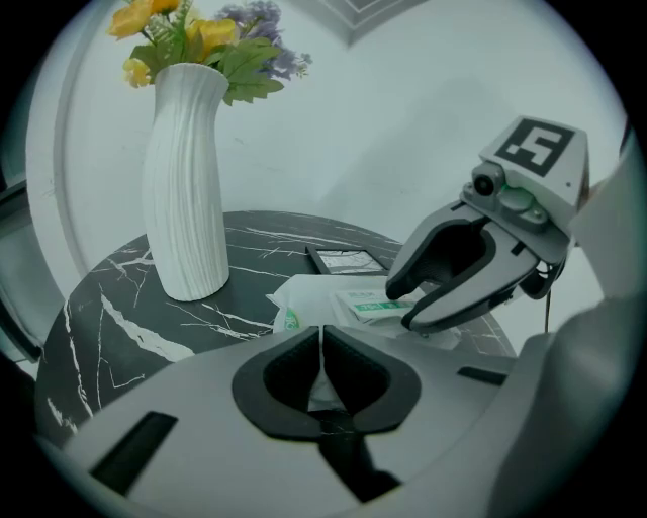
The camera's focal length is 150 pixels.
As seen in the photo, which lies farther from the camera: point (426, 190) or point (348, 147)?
Point (348, 147).
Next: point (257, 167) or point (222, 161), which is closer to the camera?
Point (222, 161).
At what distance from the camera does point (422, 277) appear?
132 millimeters.
